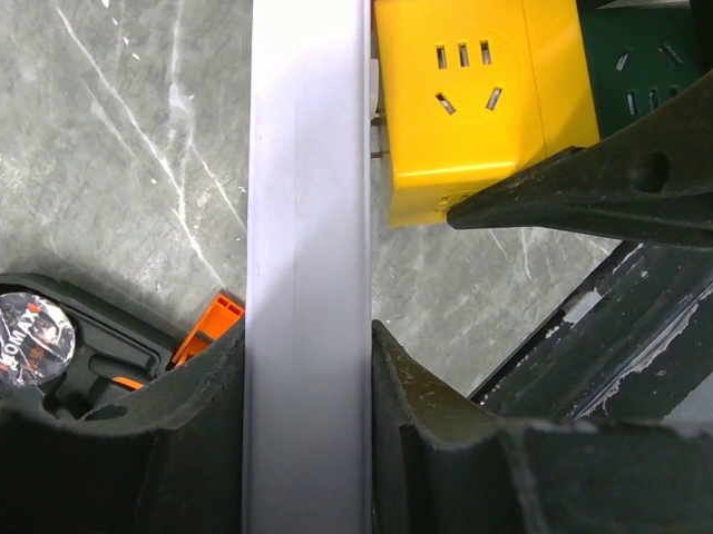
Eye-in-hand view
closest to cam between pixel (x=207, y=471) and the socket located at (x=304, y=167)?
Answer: Pixel (x=207, y=471)
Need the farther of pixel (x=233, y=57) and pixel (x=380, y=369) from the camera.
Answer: Pixel (x=233, y=57)
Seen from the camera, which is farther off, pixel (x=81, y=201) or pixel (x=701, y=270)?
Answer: Pixel (x=701, y=270)
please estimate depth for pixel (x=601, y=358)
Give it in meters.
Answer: Approximately 0.342 m
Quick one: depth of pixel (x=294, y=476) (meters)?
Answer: Approximately 0.104 m
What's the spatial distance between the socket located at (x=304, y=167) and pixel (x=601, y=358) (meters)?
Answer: Approximately 0.306 m
